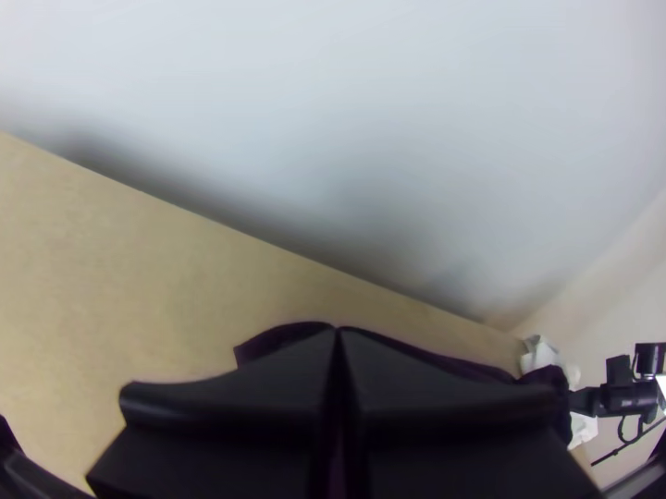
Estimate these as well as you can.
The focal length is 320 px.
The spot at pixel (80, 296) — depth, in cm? Approx. 14.9 centimetres.
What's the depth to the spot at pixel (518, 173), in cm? Approx. 53.8 centimetres.
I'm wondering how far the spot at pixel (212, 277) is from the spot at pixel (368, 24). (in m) Approx. 0.361 metres.
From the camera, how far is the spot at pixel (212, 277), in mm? Approx. 234 millimetres.
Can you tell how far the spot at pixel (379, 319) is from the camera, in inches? Approx. 13.4 inches.
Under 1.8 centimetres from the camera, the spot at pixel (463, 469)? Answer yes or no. No.
